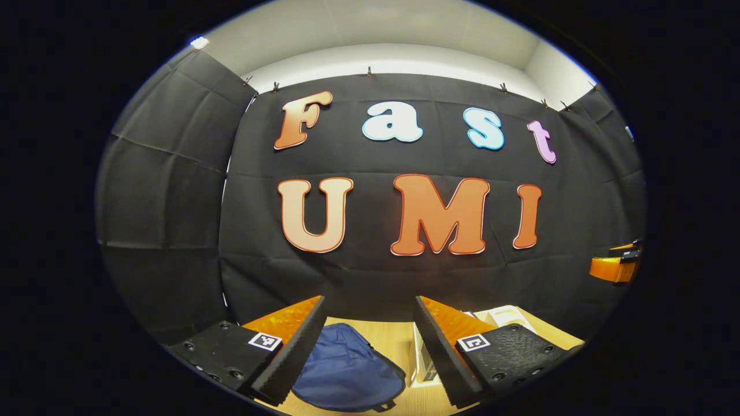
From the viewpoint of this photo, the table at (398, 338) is 55.2 cm away.
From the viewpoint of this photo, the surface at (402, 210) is 63.8 cm away.
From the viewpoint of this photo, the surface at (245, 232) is 66.1 cm away.
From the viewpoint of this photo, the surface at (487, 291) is 60.0 cm away.
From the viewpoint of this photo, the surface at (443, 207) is 61.9 cm away.
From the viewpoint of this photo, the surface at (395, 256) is 64.7 cm away.
